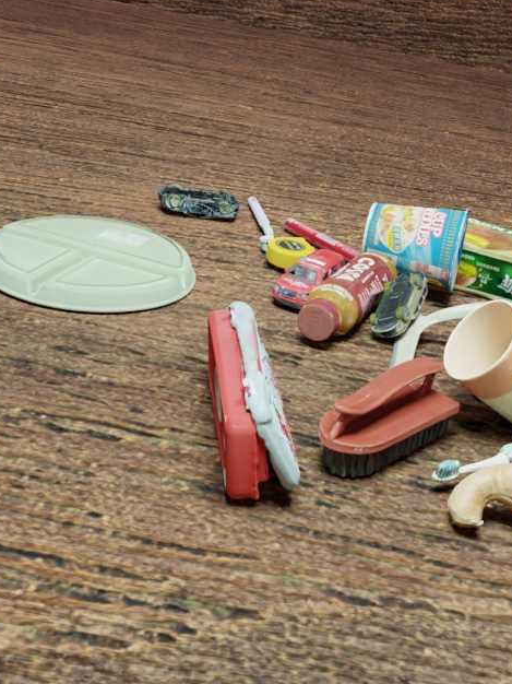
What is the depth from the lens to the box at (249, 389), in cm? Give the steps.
Opposite edges: (212, 311), (257, 498)
Physical size across the line of sight ≈ 15.4 cm
Apparent size = √((257 − 212)² + (498 − 311)²) = 192 px
Focal length ≈ 1000 px
Depth = focal length × physical size ÷ apparent size = 1000 × 15.4 ÷ 192 = 80.2 cm
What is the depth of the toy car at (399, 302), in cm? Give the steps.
Opposite edges: (415, 272), (384, 339)
Physical size across the line of sight ≈ 7.7 cm
Apparent size = √((415 − 384)² + (339 − 272)²) = 74 px
Depth = focal length × physical size ÷ apparent size = 1000 × 7.7 ÷ 74 = 104.1 cm
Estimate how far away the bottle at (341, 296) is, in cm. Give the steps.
Opposite edges: (386, 256), (305, 337)
Physical size across the line of sight ≈ 12.0 cm
Apparent size = √((386 − 305)² + (337 − 256)²) = 115 px
Depth = focal length × physical size ÷ apparent size = 1000 × 12.0 ÷ 115 = 104.3 cm
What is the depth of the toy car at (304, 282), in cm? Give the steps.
Opposite edges: (331, 250), (278, 304)
Physical size across the line of sight ≈ 8.3 cm
Apparent size = √((331 − 278)² + (304 − 250)²) = 76 px
Depth = focal length × physical size ÷ apparent size = 1000 × 8.3 ÷ 76 = 109.2 cm
